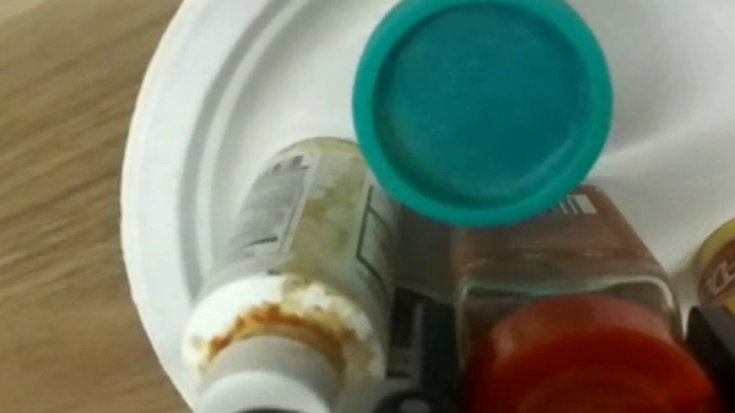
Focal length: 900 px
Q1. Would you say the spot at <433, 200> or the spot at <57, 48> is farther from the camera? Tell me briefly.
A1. Looks like the spot at <57, 48>.

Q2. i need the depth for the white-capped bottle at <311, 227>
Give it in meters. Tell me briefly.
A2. 0.192 meters, roughly.

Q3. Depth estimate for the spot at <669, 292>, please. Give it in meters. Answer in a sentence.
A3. It's 0.162 meters away.

